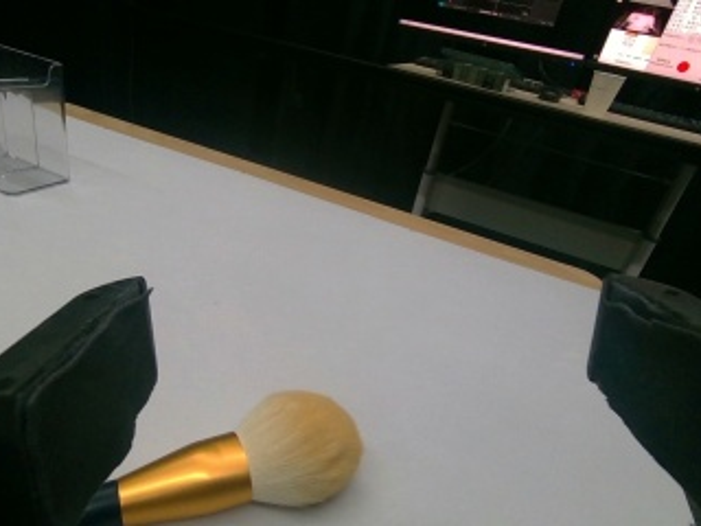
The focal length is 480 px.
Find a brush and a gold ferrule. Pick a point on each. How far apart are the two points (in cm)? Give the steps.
Brush: at (283, 463), depth ≈ 18.1 cm
Gold ferrule: at (189, 485), depth ≈ 17.5 cm
Difference in the image plane ≈ 3.5 cm
Depth difference = 18.1 - 17.5 = 0.6 cm
Straight-line distance = sqrt(difference in the image plane^2 + depth difference^2) = sqrt(3.5^2 + 0.6^2) = 3.6 cm
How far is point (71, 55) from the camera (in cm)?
142.4
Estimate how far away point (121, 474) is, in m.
0.194
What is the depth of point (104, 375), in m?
0.071
